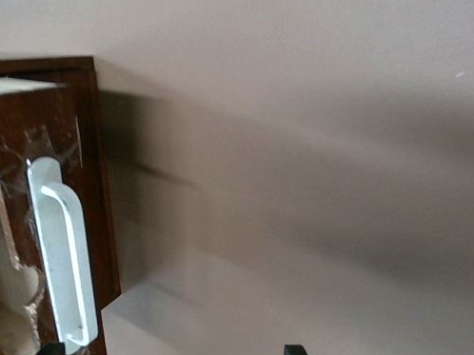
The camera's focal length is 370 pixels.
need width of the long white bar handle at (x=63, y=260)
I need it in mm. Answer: 43 mm, roughly.
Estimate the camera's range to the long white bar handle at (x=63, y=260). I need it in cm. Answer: Depth: 34.2 cm.
